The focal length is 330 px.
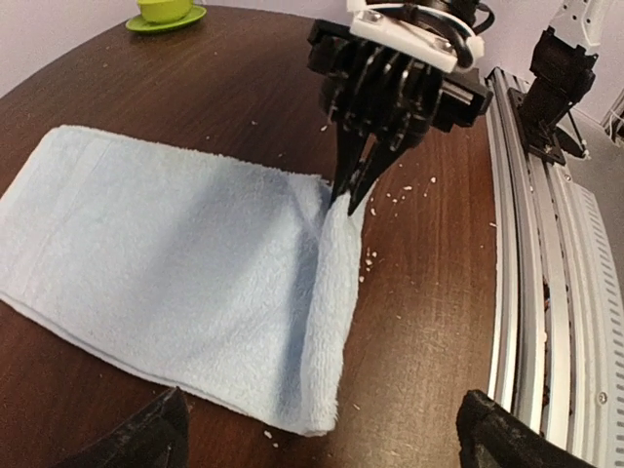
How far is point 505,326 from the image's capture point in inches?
8.28

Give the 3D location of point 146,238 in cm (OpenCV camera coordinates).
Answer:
(-11.7, -0.4, 20.0)

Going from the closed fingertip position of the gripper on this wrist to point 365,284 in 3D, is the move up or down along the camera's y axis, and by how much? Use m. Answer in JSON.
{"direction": "up", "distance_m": 0.026}

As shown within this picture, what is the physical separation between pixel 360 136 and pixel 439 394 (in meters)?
0.158

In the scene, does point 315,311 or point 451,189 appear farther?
point 451,189

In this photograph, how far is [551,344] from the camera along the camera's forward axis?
0.205 m

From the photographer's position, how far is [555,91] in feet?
1.092

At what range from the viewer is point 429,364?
0.188 meters

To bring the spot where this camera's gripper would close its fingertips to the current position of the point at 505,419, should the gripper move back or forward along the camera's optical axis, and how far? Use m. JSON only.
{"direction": "back", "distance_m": 0.025}

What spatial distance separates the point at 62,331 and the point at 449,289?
0.263 meters

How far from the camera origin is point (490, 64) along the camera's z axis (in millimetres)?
540

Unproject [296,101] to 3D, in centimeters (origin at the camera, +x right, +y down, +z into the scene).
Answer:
(-2.5, -15.5, 33.5)

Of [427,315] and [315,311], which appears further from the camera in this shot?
[427,315]

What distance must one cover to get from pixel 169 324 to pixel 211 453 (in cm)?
7.7

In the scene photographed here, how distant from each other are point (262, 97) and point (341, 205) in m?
0.207

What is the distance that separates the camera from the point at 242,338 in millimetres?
173

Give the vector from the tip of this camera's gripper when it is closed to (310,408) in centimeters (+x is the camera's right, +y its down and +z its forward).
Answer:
(-0.6, 3.0, 5.9)

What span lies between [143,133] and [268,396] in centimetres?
26.7

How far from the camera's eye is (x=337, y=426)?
161mm

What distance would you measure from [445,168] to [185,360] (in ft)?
0.913

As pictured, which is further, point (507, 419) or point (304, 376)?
point (304, 376)

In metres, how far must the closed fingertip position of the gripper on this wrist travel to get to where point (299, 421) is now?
0.072

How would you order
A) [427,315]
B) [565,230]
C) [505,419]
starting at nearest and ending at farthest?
1. [505,419]
2. [427,315]
3. [565,230]

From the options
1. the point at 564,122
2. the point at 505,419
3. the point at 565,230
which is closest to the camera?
the point at 505,419

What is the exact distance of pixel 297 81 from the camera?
36.5 centimetres

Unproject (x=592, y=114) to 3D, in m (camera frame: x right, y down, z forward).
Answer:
(0.587, -0.280, 0.502)

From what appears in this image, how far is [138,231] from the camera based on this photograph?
20.2 cm
